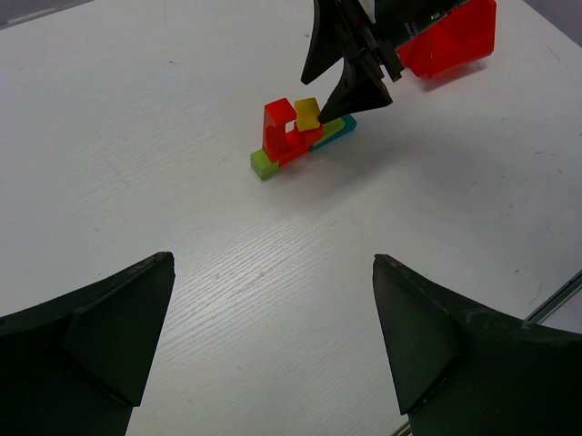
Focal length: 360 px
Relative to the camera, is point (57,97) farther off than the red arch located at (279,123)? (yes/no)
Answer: yes
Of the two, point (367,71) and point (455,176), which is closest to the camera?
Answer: point (367,71)
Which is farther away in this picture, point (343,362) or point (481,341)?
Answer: point (343,362)
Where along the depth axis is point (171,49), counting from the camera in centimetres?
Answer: 50.8 cm
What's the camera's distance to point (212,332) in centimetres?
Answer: 36.4 cm
